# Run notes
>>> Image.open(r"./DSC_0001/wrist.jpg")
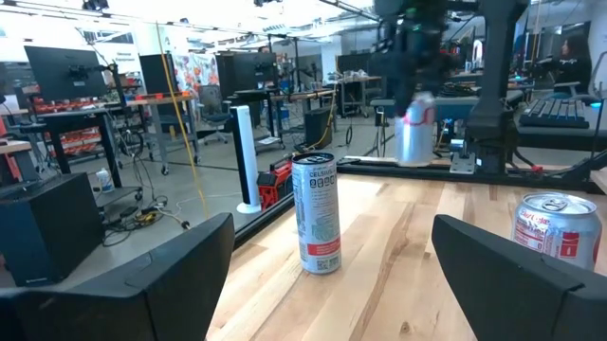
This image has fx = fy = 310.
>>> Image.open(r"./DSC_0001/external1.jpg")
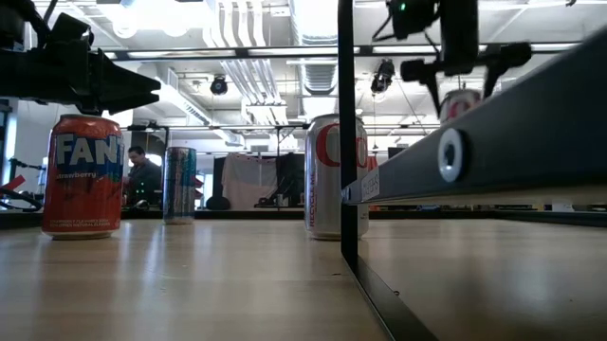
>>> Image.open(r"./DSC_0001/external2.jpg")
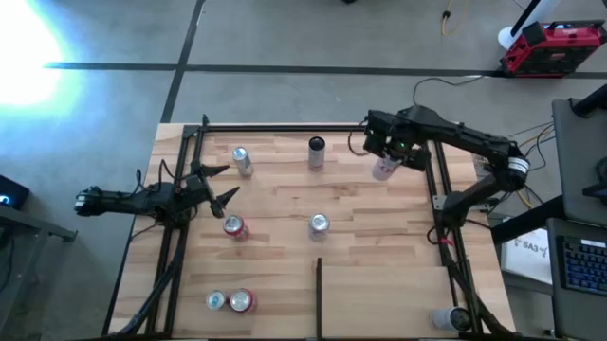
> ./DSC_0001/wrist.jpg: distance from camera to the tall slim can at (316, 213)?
38.9 cm
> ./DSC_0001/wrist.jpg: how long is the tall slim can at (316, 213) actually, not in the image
16.6 cm
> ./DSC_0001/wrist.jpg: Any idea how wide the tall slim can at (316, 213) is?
5.7 cm
